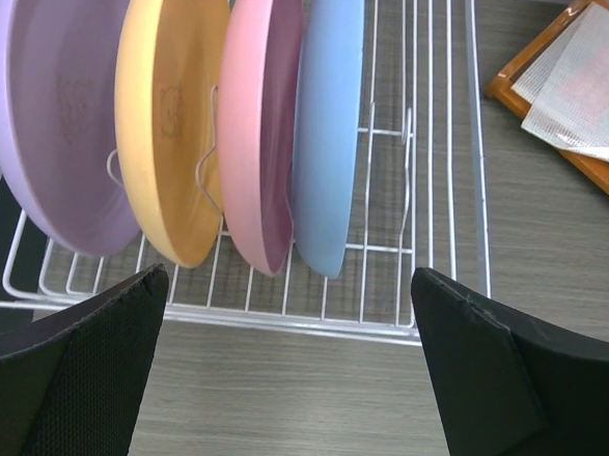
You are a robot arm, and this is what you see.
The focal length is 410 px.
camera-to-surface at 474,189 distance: 39 centimeters
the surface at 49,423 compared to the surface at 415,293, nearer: the surface at 49,423
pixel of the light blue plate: 329,121
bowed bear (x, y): no bowed bear in this image
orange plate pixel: 172,121
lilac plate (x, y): 53,121
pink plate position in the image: 260,132
